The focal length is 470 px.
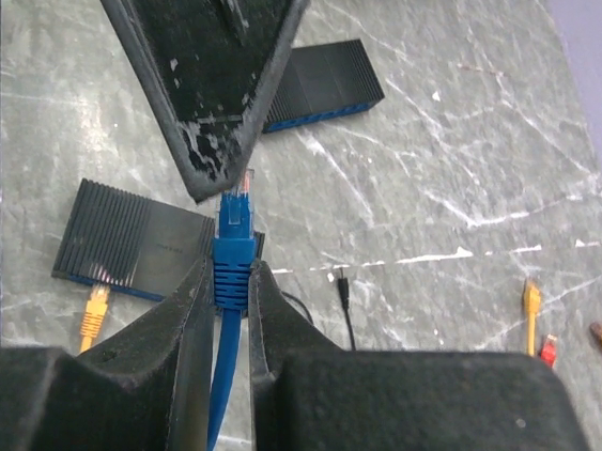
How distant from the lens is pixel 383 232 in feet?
1.482

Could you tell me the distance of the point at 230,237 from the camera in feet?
0.461

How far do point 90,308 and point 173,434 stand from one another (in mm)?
255

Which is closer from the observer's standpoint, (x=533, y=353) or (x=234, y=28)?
(x=234, y=28)

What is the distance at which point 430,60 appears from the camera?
21.50 inches

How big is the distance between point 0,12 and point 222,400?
13.54 inches

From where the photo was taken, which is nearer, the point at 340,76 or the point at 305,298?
the point at 305,298

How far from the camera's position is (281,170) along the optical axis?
412mm

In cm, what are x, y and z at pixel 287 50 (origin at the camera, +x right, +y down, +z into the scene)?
(-0.3, -4.0, 10.6)

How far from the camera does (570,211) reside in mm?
603

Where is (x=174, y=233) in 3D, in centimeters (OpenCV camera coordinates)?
(-9.0, 0.6, 32.3)

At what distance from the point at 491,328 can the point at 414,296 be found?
3.92 inches

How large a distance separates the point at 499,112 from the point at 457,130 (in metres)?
0.085

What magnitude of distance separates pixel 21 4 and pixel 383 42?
0.359 m

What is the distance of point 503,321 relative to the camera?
49.9 centimetres

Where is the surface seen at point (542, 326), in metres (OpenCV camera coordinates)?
(0.256, 0.107, 0.527)

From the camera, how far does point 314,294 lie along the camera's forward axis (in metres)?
0.399

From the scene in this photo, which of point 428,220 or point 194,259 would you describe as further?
point 428,220

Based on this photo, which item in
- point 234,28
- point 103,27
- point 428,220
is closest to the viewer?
point 234,28

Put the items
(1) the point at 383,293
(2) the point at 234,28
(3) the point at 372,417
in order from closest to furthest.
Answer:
1. (3) the point at 372,417
2. (2) the point at 234,28
3. (1) the point at 383,293

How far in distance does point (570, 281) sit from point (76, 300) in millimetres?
531

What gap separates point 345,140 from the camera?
0.456 metres

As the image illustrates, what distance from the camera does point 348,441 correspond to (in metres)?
0.031
